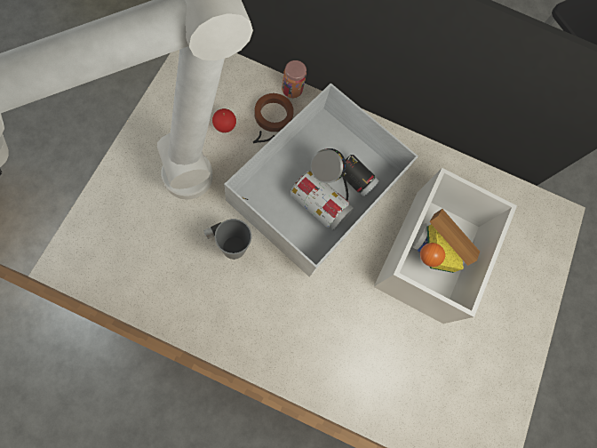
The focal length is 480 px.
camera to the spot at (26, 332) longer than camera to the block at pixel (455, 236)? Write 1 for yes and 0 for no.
1

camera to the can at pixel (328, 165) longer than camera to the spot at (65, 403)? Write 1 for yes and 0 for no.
0

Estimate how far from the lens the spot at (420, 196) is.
around 126 centimetres

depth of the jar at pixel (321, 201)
around 119 centimetres

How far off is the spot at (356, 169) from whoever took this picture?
around 125 centimetres

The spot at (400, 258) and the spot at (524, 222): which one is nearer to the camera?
the spot at (400, 258)

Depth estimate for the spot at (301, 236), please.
around 125 centimetres

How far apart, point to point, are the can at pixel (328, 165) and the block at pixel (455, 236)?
around 35 centimetres

